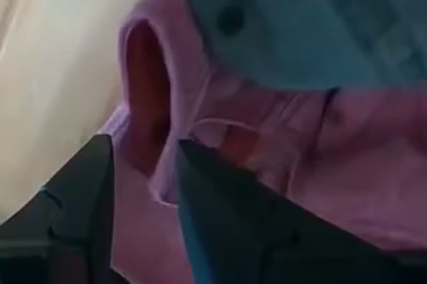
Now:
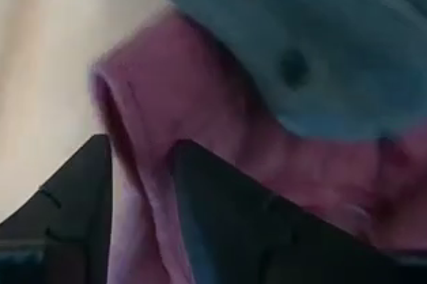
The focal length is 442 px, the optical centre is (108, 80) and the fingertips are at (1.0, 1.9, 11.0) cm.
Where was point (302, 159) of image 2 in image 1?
[251, 93]
